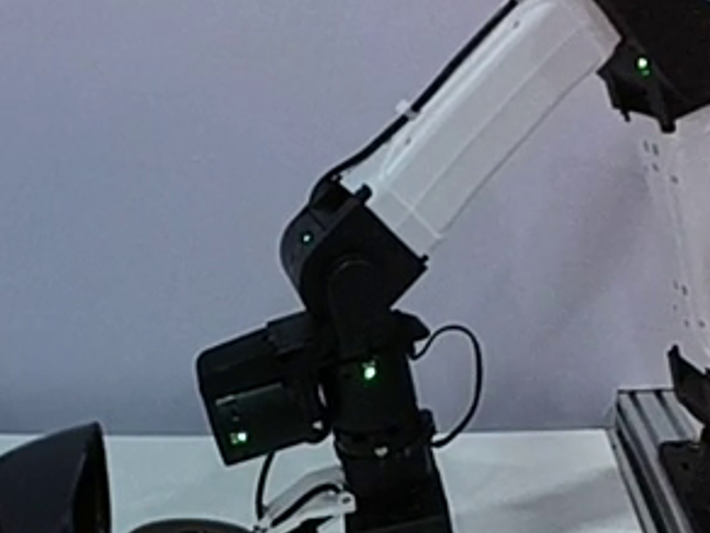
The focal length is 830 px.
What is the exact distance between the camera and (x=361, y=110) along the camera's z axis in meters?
0.768

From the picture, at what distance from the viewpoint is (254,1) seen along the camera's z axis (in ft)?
2.429

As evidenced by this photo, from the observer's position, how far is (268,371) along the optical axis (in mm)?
474

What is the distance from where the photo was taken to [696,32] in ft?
1.476

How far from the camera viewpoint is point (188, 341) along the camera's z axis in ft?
2.780

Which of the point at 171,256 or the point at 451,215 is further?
the point at 171,256

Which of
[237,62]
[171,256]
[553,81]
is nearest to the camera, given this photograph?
[553,81]

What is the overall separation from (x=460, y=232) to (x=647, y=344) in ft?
0.766

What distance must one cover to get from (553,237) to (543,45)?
1.201 ft

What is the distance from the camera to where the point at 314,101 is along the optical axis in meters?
0.768

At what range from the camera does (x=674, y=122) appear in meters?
0.476

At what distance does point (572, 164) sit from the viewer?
2.530ft

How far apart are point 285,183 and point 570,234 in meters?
0.280

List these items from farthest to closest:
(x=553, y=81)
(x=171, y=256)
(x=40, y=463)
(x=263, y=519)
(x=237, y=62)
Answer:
(x=171, y=256), (x=237, y=62), (x=263, y=519), (x=553, y=81), (x=40, y=463)

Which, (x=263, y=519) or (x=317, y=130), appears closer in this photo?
(x=263, y=519)

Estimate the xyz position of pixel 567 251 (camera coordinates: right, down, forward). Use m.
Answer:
(0.209, -0.016, 0.798)

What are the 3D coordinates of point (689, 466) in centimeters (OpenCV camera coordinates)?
(29.6, 16.4, 67.1)

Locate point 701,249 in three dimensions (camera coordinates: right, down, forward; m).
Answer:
(0.228, -0.014, 0.515)

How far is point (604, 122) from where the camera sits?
2.486ft

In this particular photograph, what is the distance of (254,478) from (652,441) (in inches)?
15.02

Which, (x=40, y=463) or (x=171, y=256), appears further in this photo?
(x=171, y=256)

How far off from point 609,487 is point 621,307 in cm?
20.3

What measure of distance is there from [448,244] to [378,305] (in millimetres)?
346
